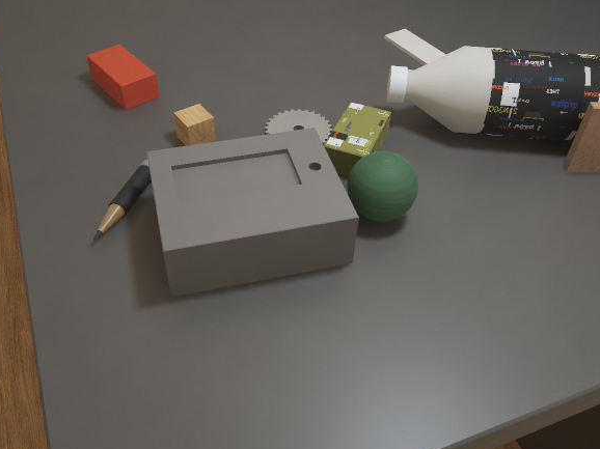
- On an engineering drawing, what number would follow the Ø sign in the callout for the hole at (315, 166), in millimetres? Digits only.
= 9
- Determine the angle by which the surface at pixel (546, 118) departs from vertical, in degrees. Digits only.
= 2
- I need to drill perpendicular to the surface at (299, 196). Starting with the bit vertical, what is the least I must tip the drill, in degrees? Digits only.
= 0
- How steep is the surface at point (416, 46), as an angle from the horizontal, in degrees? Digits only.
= 0
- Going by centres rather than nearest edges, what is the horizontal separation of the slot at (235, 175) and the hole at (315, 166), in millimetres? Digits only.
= 55
